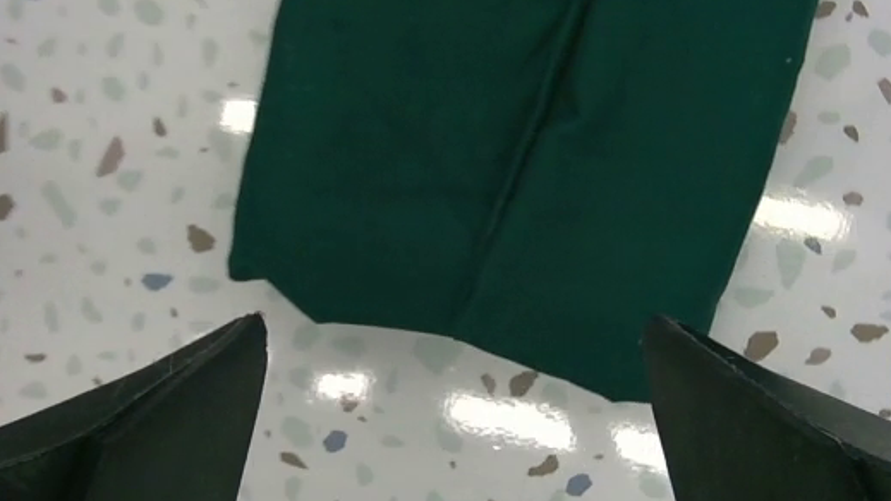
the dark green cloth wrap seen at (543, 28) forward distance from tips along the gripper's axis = 0.211 metres.
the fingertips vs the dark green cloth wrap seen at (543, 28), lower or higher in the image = Lower.
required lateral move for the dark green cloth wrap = Right.
